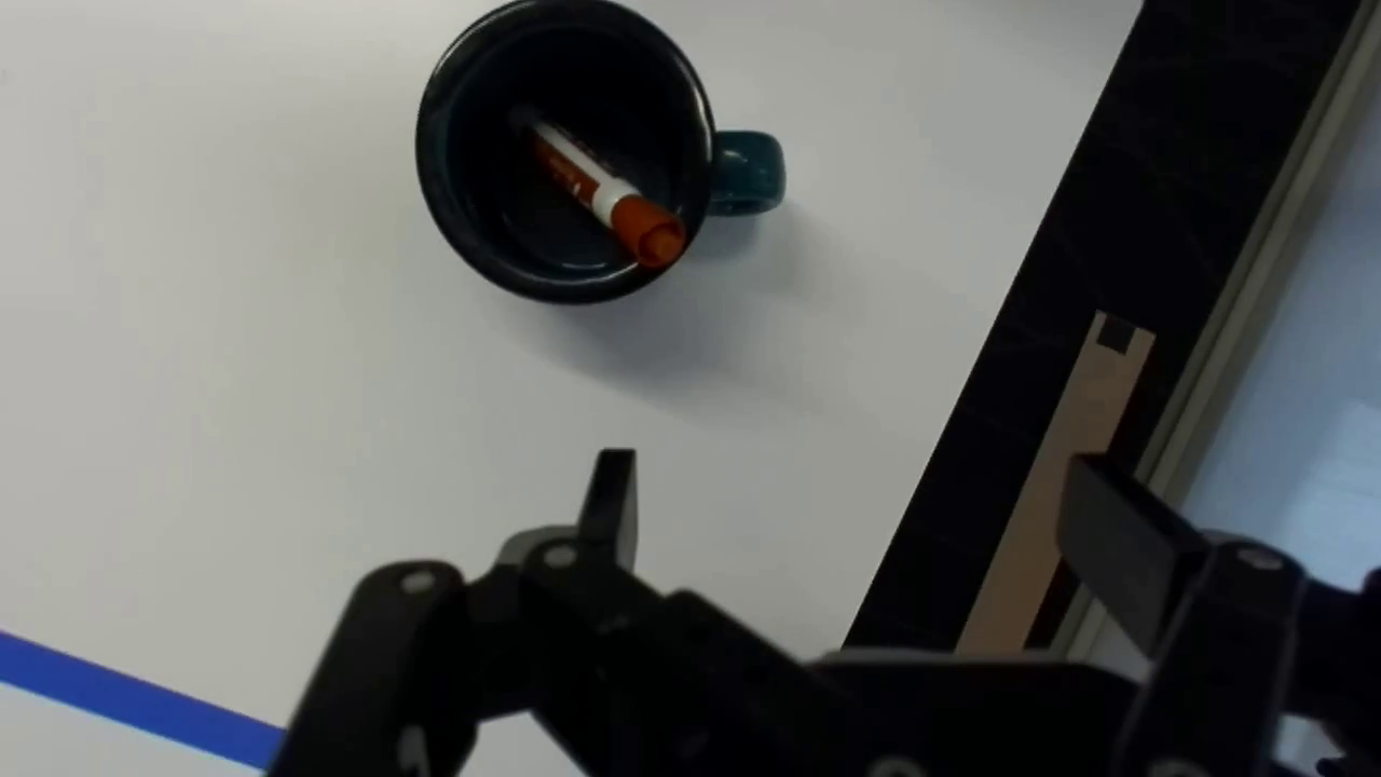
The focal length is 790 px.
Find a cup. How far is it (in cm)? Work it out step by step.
Pixel: (573, 57)
Edge pixels: (476, 269), (682, 52)
Size in the image = sqrt((682 - 476)^2 + (269 - 52)^2) = 299 px
Real size: about 10.1 cm
Depth = focal length * real size / size in the image = 790 * 10.1 / 299 = 26.7 cm
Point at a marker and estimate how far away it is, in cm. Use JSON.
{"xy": [650, 230], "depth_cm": 25.5}
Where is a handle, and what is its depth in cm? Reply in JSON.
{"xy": [750, 163], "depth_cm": 28.7}
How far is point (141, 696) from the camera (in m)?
0.377
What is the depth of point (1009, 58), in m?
0.367
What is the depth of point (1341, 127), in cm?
121.0
